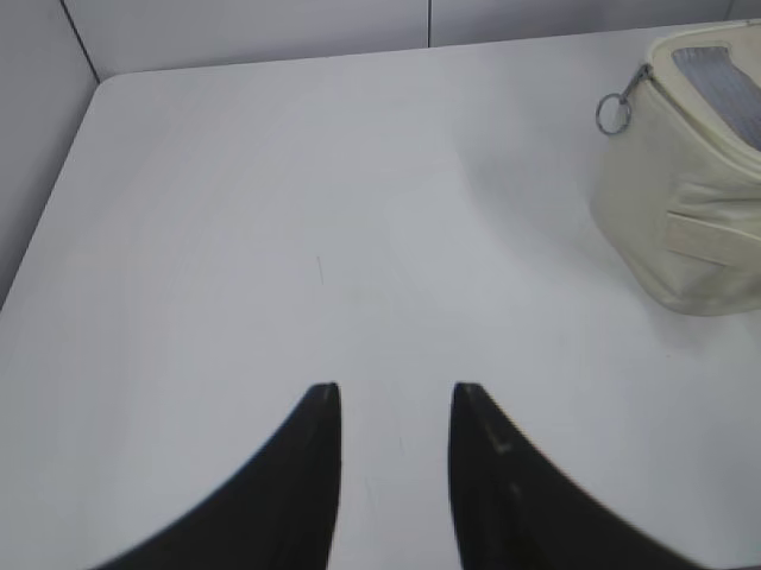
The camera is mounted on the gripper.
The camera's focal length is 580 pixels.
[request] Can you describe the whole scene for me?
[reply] A plain white tabletop fills most of the view, with a beige fabric pouch near the upper right corner. Two dark gripper fingers reach in from the bottom edge, and the rest of the surface is mostly bare.
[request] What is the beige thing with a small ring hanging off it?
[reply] It looks like a fabric bag or pouch with a zipper that has a ring-shaped pull.
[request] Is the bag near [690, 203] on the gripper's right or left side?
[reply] right
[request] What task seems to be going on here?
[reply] Possibly handling or unzipping a pouch
